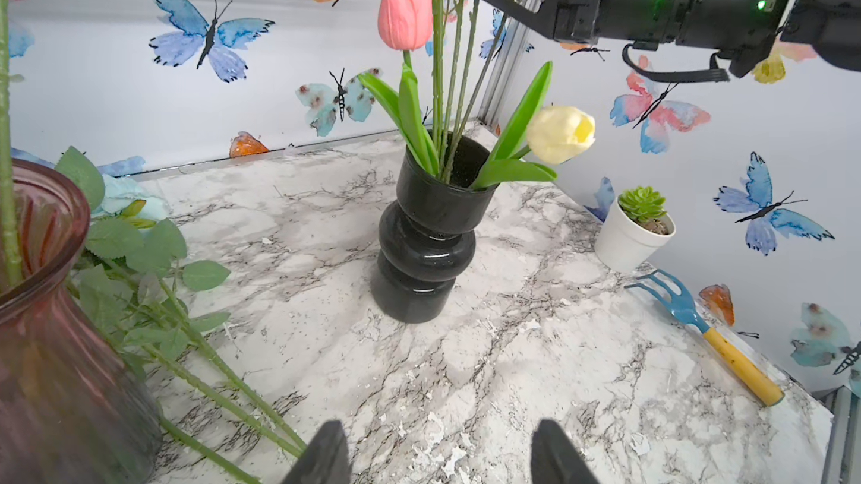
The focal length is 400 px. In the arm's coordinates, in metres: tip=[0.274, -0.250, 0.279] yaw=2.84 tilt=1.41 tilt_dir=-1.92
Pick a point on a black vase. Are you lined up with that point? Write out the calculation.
Black vase: pixel (425, 247)
Where the gripper would land if lowered straight down: below the image
Error right in the image ≈ 0.038 m
Error up in the image ≈ 0.247 m
Image right, in the arm's axes = (cos(yaw), sin(yaw)) = (cos(2.84), sin(2.84)) = (-0.955, 0.297)
Image up, in the arm's axes = (-sin(yaw), cos(yaw)) = (-0.297, -0.955)
Move = error right × image right + error up × image up = 0.038 × (-0.955, 0.297) + 0.247 × (-0.297, -0.955) = (-0.110, -0.225) m
New position = tip + move = (0.274, -0.250) + (-0.110, -0.225) = (0.164, -0.475) m
Distance to move = √((-0.110)² + (-0.225)²) = 0.250 m
Lined up (within 0.02 m)? 0.250 ≥ 0.02, so no
